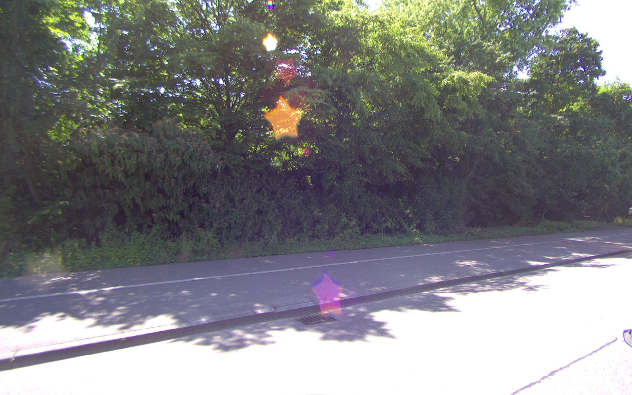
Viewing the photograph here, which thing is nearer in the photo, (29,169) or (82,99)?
(82,99)

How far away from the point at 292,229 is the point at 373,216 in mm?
3764

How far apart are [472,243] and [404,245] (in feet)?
9.26

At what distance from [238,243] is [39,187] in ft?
18.0

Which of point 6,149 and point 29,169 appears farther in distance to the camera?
point 29,169

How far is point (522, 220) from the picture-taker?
19.0 m

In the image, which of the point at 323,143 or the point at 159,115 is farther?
the point at 323,143

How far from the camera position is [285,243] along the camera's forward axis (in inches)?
400

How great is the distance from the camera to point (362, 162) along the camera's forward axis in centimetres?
1456

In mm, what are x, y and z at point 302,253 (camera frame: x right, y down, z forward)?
(-453, 1527, 9545)

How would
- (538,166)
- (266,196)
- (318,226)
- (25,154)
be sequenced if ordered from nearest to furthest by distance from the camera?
(25,154)
(318,226)
(266,196)
(538,166)

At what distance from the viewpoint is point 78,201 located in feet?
28.7

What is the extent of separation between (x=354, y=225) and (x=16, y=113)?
9.35 metres

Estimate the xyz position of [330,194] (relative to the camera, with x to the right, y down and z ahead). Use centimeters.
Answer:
(44, -20, 1220)

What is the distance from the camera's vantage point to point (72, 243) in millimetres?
7644

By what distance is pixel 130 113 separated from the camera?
31.7 ft

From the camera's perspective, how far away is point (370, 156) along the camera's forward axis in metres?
13.0

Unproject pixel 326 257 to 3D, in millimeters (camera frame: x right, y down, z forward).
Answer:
(206, 1529, 8974)

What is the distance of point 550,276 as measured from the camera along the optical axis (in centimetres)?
725

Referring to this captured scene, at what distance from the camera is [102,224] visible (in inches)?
366

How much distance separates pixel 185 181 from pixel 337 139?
203 inches

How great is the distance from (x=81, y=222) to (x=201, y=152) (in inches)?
151

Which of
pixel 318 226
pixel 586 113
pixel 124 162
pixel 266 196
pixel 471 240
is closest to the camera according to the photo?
pixel 124 162
